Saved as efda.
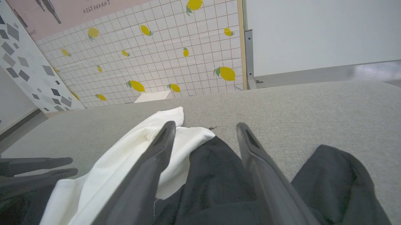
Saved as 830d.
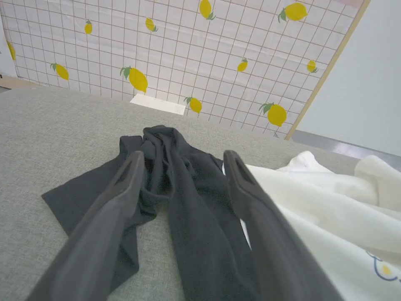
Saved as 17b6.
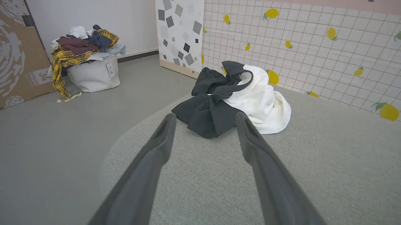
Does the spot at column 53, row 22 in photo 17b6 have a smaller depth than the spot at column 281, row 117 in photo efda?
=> no
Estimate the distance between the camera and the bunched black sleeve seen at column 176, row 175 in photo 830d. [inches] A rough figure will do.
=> 8 in
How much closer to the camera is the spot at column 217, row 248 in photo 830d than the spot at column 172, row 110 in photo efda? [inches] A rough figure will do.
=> 7 in
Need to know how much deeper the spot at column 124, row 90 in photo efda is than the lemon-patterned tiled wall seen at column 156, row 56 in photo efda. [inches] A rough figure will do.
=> 8 in
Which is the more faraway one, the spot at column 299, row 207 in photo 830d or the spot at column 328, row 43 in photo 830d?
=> the spot at column 328, row 43 in photo 830d
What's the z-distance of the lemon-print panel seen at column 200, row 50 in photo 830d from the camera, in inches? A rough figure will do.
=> 30 in
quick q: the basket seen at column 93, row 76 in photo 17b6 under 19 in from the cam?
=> no
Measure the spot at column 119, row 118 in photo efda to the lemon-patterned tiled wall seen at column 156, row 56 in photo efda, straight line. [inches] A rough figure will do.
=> 23 in
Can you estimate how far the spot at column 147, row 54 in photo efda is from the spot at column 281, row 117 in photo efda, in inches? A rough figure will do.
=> 33 in
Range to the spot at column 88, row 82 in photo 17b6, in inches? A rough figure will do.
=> 46 in
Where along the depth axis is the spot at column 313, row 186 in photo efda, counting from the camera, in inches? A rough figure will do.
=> 7 in
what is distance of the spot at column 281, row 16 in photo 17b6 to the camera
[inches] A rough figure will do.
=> 33 in
